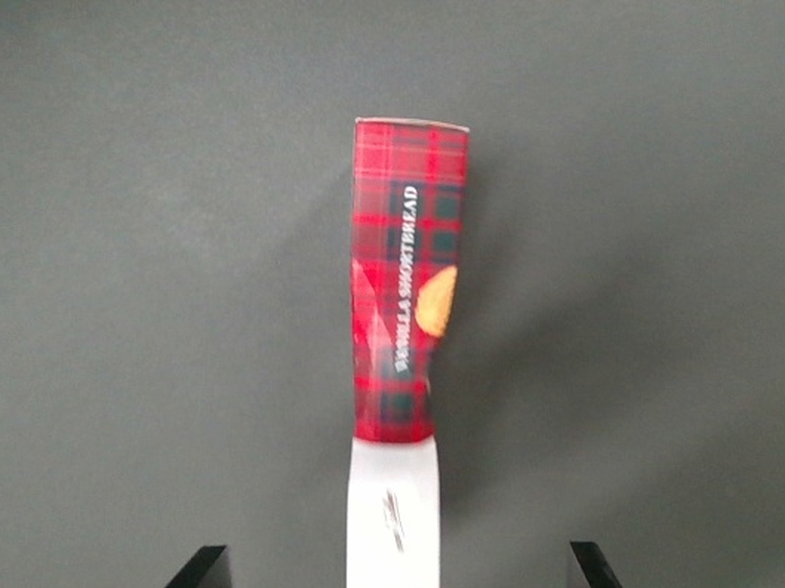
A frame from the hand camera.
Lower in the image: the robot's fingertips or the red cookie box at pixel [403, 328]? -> the robot's fingertips
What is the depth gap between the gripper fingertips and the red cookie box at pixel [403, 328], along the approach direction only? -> ~6.3 cm
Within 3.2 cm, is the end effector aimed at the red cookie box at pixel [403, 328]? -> no
